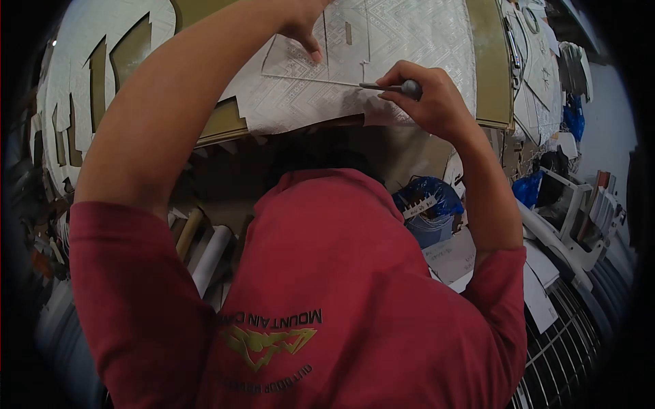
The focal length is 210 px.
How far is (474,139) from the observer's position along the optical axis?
0.19m

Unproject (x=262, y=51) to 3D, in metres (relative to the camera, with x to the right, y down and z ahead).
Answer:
(-0.096, -0.231, 0.256)

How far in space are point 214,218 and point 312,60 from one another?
4.666ft

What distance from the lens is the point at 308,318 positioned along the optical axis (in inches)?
5.50

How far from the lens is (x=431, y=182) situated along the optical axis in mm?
1288

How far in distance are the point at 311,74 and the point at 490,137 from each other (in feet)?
5.47

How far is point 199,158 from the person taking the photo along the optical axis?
3.888ft

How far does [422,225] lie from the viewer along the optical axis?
1.23m

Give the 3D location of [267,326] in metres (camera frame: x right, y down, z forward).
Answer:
(-0.044, 0.099, 0.137)

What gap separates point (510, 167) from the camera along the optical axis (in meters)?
1.34

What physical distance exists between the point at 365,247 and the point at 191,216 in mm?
1453

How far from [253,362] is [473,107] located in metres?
0.48

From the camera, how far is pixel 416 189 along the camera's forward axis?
1305 mm

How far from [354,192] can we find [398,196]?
114.9 centimetres

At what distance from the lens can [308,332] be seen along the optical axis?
0.13 meters

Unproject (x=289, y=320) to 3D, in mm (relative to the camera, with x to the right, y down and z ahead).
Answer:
(-27, 95, 142)

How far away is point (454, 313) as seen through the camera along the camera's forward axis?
15.6 cm
